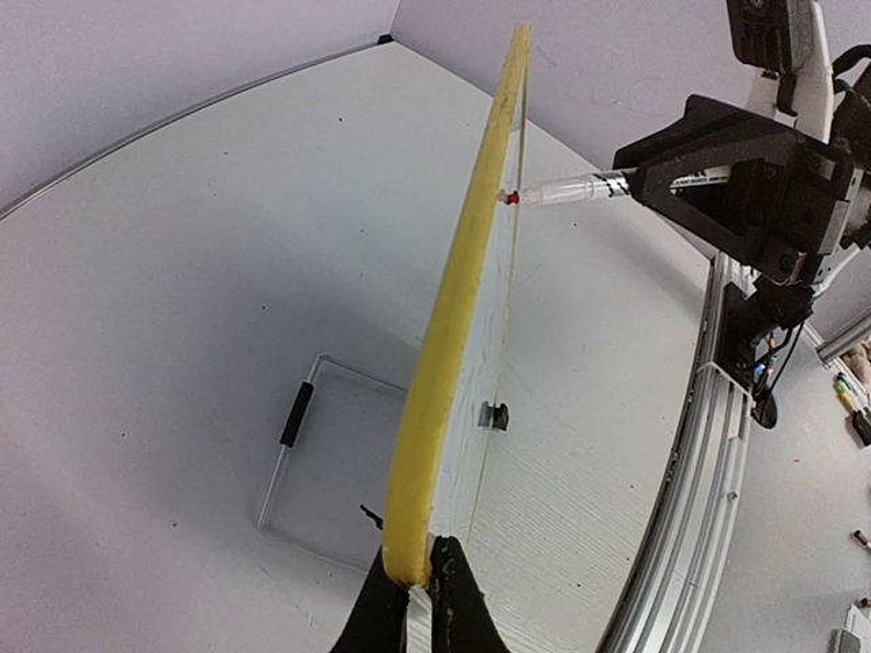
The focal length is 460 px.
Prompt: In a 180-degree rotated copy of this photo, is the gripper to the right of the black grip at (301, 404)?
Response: No

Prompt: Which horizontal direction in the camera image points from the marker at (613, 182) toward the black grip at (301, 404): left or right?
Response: Left

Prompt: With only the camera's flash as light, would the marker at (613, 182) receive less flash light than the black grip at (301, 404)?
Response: No

